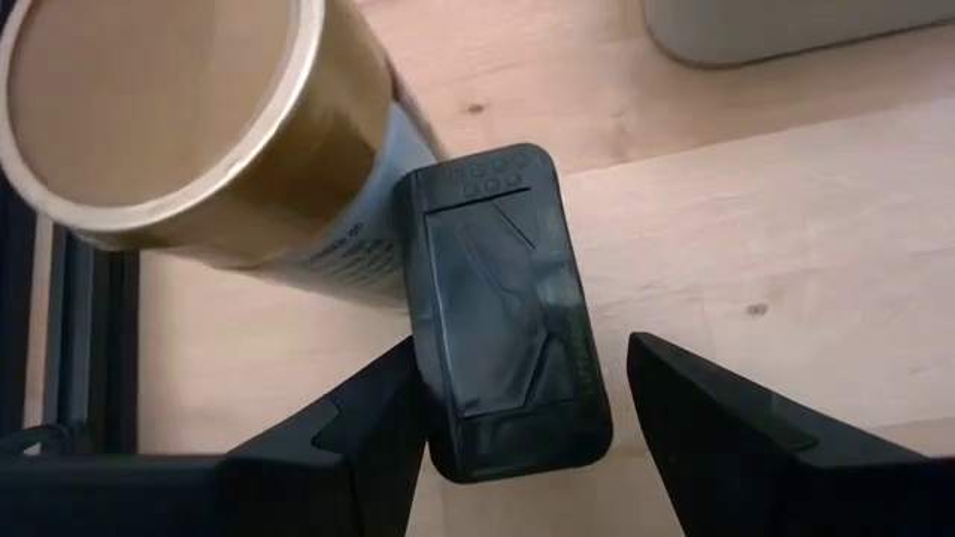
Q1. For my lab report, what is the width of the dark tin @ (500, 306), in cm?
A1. roughly 3.0 centimeters

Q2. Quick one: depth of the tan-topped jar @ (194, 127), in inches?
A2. roughly 2.7 inches

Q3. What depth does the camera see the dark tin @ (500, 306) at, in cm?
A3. roughly 8.4 centimeters

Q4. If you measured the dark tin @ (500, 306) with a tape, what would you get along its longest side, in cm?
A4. roughly 5.6 centimeters

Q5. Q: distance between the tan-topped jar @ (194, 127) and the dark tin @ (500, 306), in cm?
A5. roughly 5.4 centimeters

